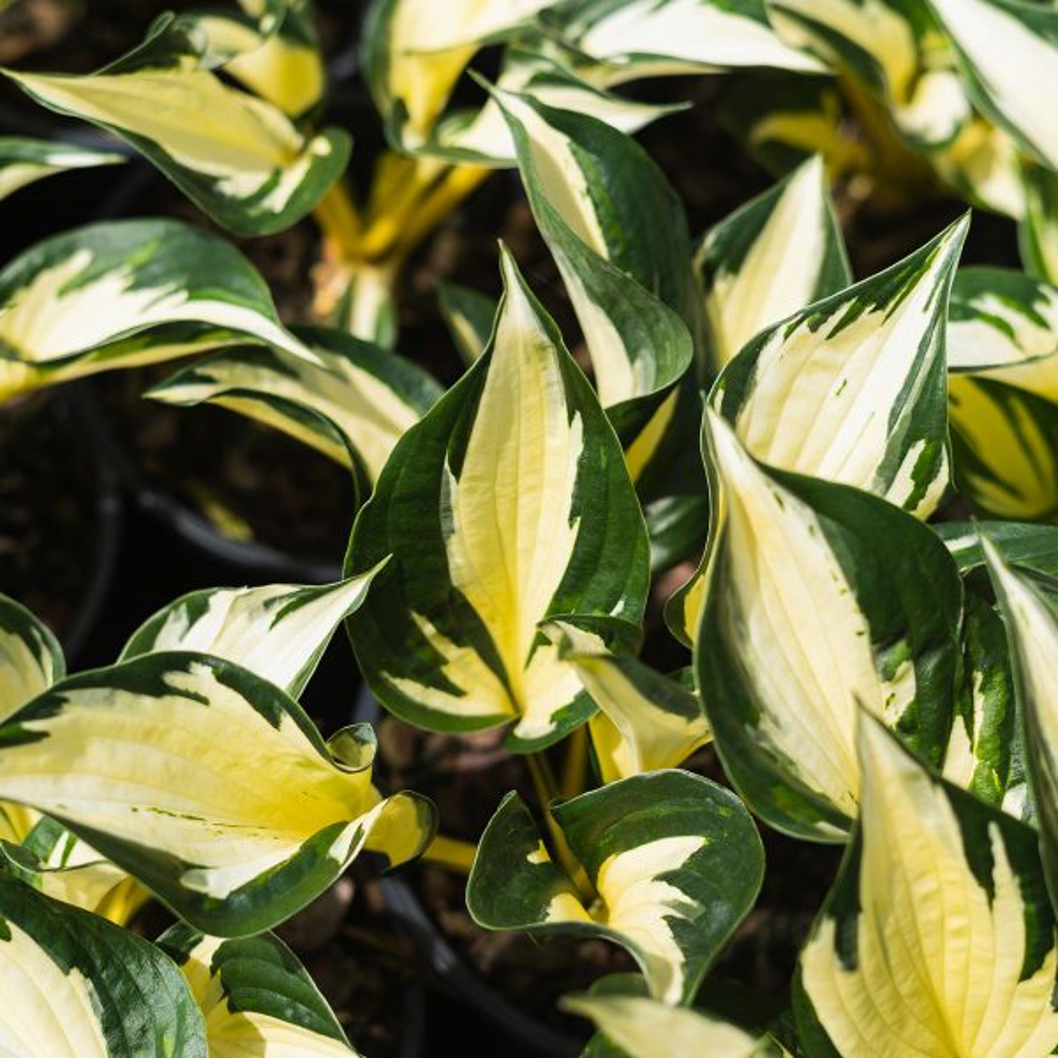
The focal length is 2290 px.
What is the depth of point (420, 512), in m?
0.482
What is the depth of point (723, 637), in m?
0.436
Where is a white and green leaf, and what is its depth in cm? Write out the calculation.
Pixel: (499, 542)
Endpoints: (457, 729), (510, 260)
Span in pixels = √((510 - 457)² + (729 - 260)²) = 472 px
Physical span ≈ 10.0 cm
Distance = focal length × physical span / span in pixels = 2290 × 10.0 / 472 = 48.5 cm
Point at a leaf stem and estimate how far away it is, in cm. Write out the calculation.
Pixel: (552, 826)
Endpoints: (531, 753), (586, 903)
Span in pixels = √((586 - 531)² + (903 - 753)²) = 160 px
Physical span ≈ 3.7 cm
Distance = focal length × physical span / span in pixels = 2290 × 3.7 / 160 = 53.0 cm
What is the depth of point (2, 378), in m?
0.526
